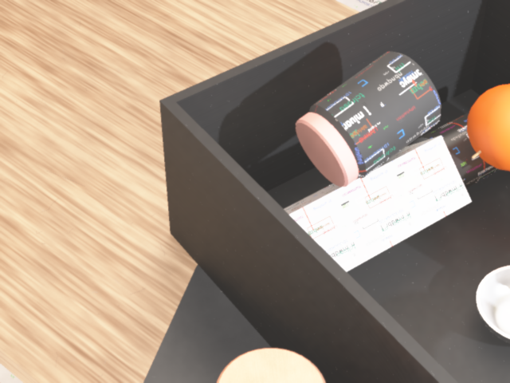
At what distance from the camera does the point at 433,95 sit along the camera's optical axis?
951 mm

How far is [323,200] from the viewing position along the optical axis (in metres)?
0.96

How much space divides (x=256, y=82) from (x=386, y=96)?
0.415 feet

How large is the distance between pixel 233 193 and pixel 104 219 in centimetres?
22.8

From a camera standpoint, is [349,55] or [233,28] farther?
[233,28]

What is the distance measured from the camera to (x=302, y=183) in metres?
1.11

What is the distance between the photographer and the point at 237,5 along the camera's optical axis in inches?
52.63

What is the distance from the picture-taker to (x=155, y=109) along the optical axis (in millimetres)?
1201

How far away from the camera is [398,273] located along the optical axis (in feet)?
3.38

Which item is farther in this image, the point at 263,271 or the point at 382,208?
the point at 382,208

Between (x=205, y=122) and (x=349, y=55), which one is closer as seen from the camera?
(x=205, y=122)

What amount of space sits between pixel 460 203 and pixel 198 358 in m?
0.28

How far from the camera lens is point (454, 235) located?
3.492 ft

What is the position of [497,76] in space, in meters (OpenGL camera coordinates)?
(0.260, 0.123, -1.174)

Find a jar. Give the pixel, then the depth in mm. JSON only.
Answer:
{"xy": [369, 118], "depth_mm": 934}

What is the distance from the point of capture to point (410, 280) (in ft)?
3.36

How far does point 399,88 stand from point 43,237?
1.239 feet

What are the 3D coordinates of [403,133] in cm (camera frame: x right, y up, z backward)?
(12.9, 5.0, -95.0)
